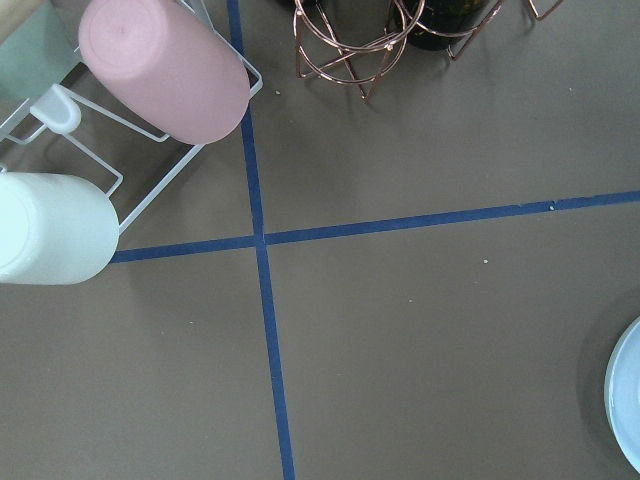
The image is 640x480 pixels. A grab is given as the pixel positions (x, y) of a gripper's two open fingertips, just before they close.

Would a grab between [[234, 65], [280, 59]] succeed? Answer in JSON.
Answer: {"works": false, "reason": "misses"}

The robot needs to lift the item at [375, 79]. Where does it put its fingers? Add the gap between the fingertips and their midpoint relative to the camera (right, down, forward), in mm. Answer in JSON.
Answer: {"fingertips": [[347, 69], [349, 99]], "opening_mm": 27, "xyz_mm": [25, -137, 402]}

